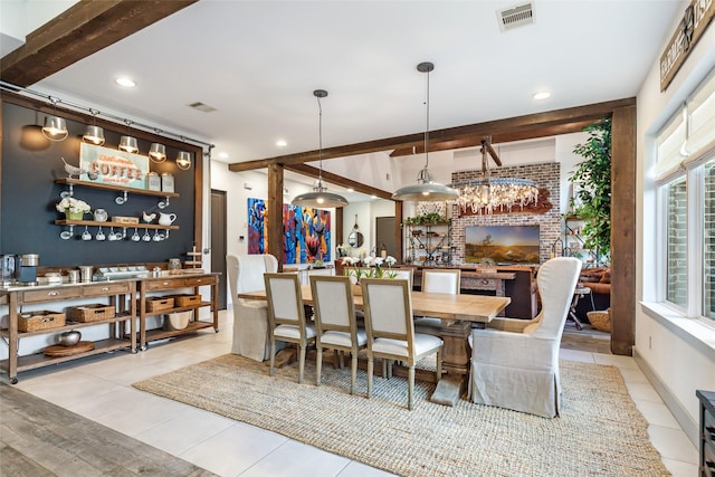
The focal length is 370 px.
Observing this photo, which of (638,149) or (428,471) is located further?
(638,149)

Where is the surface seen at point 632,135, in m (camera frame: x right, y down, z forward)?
(2.91, -1.09, 3.93)

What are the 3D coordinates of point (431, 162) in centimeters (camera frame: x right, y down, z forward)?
(202, -207, 1013)

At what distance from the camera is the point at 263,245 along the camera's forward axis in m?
7.62

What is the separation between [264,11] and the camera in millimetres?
2520

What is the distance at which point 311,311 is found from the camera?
4164 millimetres

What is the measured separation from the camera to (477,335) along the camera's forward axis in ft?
9.15

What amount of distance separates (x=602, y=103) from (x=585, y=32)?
5.37ft

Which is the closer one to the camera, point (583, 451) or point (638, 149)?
point (583, 451)

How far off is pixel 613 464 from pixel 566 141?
8018 mm

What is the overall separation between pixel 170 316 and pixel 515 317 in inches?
185

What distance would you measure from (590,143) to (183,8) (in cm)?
435

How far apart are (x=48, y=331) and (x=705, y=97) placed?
18.1 ft

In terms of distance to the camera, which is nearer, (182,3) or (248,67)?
(182,3)

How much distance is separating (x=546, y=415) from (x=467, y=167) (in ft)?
25.9

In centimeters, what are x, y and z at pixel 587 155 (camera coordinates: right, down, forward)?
(270, -97, 438)

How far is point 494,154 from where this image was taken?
7906mm

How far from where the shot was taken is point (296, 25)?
8.77ft

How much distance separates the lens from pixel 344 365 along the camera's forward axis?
12.1 feet

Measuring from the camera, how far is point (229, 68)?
131 inches

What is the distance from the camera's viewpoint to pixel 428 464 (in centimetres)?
202

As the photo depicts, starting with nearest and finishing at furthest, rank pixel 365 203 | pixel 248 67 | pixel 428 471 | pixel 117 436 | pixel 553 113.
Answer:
pixel 428 471, pixel 117 436, pixel 248 67, pixel 553 113, pixel 365 203

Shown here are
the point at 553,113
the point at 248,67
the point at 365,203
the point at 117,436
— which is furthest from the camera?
the point at 365,203
